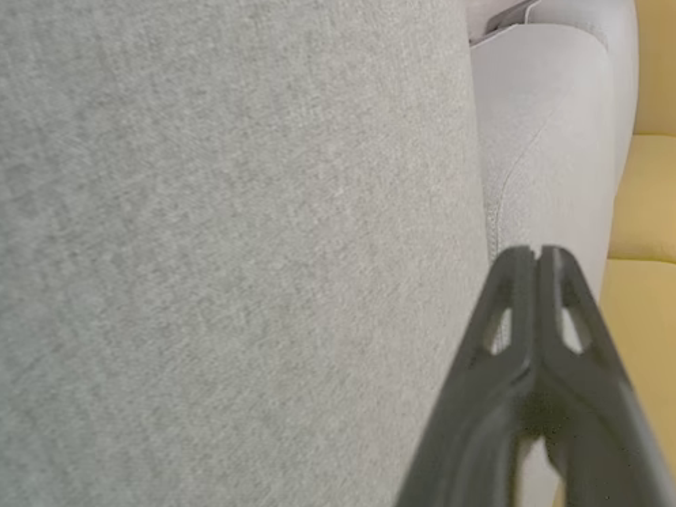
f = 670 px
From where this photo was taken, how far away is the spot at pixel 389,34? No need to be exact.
Estimated at 0.25 m.
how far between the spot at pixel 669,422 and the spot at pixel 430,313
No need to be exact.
Just about 1.01 m.
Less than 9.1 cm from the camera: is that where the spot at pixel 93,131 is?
no
